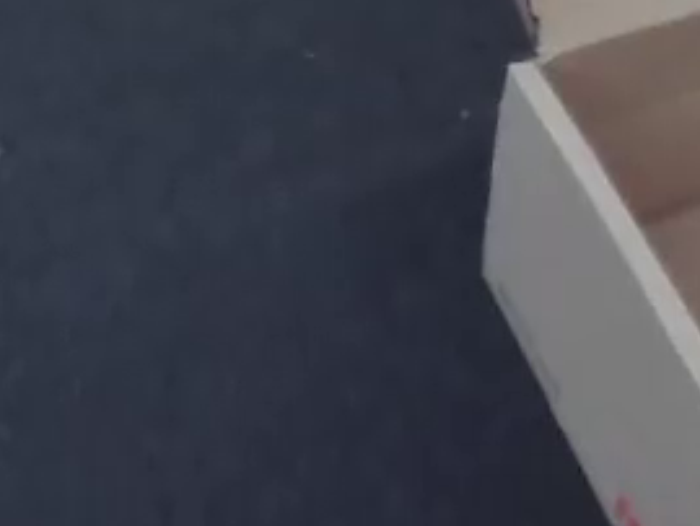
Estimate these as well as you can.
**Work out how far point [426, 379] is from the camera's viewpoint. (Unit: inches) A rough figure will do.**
14in

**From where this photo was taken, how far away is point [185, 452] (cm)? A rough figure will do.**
35cm

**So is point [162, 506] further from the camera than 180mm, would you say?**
yes

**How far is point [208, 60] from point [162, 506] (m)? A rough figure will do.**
0.14m

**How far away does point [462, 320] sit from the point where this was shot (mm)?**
364mm

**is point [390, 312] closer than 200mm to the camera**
no

